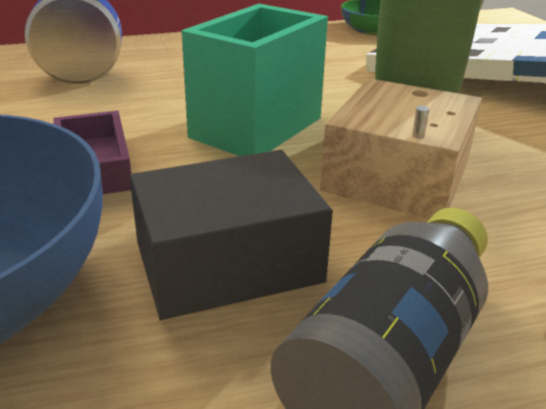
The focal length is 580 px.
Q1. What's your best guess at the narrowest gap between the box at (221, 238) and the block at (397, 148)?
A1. 41 millimeters.

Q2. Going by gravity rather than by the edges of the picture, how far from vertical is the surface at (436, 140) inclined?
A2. 90°.

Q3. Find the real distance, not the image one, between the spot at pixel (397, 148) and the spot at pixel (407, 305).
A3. 148 millimeters.

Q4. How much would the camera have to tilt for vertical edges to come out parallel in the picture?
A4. 33°.

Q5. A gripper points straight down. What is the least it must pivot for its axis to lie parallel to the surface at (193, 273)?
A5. 0°.

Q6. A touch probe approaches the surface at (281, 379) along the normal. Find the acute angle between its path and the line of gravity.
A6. 90°.

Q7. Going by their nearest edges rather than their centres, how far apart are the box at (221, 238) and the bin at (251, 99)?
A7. 71 millimeters.

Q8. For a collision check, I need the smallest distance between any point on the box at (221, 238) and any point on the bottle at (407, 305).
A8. 21 millimeters.

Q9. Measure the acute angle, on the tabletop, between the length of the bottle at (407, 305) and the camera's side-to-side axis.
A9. 55°.

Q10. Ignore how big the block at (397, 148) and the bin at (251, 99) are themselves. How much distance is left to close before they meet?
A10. 43 millimeters.

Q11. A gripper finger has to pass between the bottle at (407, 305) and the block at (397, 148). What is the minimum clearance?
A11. 47 millimeters.

